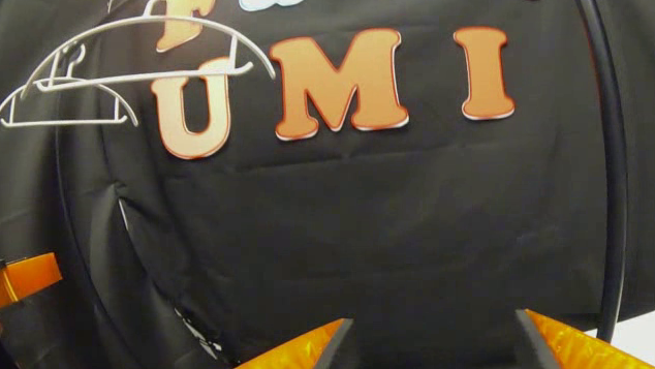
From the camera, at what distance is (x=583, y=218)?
807mm

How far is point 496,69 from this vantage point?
0.821m

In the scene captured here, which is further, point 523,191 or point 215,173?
point 215,173

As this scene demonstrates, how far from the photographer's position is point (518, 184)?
33.34 inches

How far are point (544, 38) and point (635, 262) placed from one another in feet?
3.121

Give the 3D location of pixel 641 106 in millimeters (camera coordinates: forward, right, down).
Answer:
(680, 986, -299)

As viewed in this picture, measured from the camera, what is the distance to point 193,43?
92.9cm

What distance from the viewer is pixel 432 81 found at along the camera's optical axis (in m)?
0.859

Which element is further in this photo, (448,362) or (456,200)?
(448,362)

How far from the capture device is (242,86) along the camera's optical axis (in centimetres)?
91.4

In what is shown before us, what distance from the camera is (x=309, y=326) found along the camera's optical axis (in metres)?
1.080

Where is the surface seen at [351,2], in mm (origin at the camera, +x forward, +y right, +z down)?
(875, 34, -626)

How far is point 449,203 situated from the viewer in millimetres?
895

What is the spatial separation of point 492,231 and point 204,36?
3.751 feet

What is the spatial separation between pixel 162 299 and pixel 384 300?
818 millimetres

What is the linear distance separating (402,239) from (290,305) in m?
0.475

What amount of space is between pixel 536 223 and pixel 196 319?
1303 millimetres

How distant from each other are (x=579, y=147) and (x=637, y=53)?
49.0 centimetres

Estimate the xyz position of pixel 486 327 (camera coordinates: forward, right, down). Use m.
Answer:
(0.953, 0.514, 0.574)

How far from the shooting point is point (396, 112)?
2.879 ft
